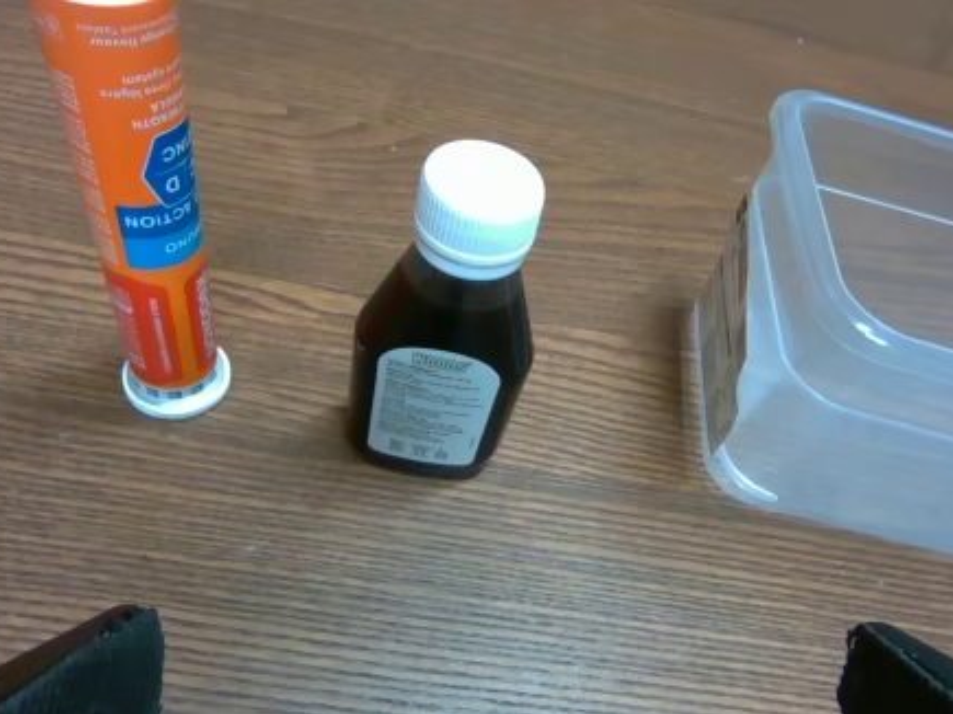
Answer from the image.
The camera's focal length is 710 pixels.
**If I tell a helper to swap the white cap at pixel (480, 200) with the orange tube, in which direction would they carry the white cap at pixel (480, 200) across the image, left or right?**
left

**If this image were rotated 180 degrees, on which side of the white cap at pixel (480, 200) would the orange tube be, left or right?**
right

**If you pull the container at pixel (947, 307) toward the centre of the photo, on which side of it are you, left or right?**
left

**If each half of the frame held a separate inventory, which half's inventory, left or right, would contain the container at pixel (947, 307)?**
right

